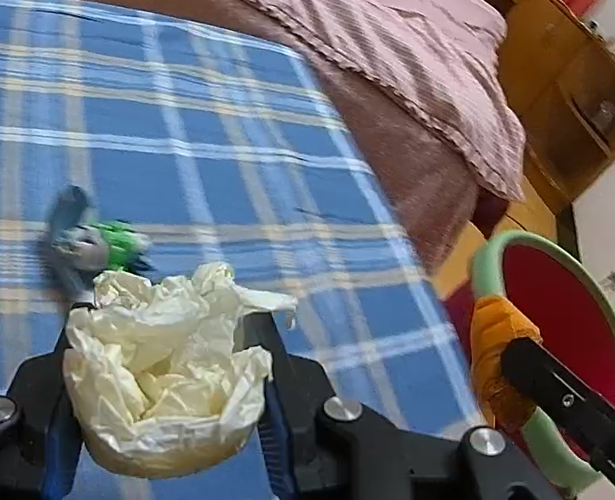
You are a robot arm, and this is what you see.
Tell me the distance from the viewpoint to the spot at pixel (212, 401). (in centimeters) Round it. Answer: 9
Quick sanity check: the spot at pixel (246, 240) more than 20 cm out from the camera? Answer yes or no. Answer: yes
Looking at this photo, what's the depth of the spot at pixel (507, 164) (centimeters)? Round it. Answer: 81
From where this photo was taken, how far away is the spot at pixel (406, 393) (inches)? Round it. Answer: 11
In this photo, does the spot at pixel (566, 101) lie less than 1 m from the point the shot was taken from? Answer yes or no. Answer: no
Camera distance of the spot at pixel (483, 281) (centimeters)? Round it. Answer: 36
